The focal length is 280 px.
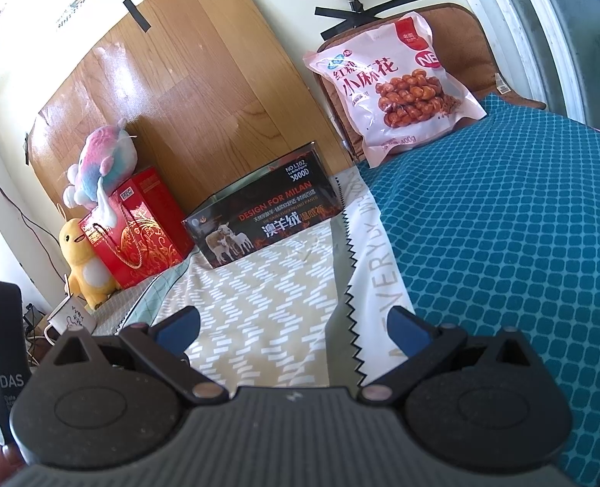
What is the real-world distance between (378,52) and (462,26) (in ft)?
0.755

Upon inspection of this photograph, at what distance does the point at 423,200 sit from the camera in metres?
0.265

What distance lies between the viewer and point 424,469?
0.034 m

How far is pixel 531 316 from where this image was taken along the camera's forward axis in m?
0.118

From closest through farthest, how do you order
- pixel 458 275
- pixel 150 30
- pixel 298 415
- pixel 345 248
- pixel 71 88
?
1. pixel 298 415
2. pixel 458 275
3. pixel 345 248
4. pixel 150 30
5. pixel 71 88

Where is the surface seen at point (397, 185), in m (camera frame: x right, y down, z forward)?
(0.107, -0.064, 0.302)

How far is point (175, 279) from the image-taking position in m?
0.442

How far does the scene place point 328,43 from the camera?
42.4 cm

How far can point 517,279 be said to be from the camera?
0.462ft

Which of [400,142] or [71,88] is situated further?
[71,88]

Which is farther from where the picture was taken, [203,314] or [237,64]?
[237,64]

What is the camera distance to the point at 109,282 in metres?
0.579

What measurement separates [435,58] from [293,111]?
27.2 cm

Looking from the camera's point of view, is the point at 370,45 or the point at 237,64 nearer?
the point at 370,45

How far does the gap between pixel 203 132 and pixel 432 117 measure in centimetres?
41.1

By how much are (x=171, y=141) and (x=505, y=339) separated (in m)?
0.608

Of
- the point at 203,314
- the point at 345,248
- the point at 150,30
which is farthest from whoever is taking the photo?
the point at 150,30

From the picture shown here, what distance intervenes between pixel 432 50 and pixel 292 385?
48.9cm

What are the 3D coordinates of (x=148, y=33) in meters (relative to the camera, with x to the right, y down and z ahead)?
(-0.301, -0.422, 0.403)

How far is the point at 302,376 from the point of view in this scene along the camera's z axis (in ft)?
0.558

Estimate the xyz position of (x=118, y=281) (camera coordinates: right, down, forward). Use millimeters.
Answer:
(-418, 89, 568)

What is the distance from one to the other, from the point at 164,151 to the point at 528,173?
61.3 centimetres

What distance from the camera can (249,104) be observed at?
48.0cm
